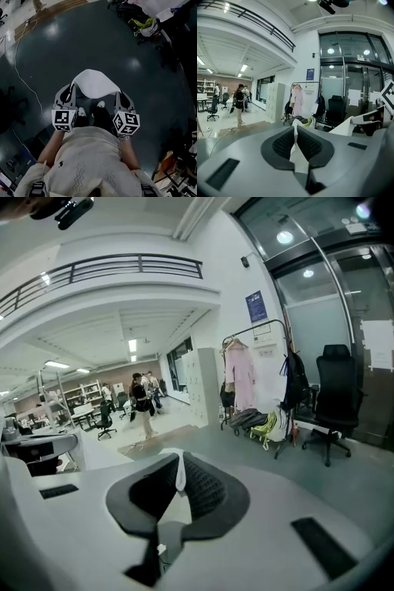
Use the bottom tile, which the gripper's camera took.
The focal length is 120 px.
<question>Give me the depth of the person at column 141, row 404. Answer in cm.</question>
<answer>Approx. 252.0 cm</answer>
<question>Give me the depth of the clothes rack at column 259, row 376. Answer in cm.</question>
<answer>Approx. 192.3 cm</answer>
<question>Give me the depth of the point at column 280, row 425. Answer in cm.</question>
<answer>Approx. 121.2 cm</answer>
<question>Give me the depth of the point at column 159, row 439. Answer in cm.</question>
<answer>Approx. 231.4 cm</answer>
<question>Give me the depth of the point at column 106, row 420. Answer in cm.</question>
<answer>Approx. 271.3 cm</answer>
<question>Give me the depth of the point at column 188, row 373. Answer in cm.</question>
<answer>Approx. 312.2 cm</answer>
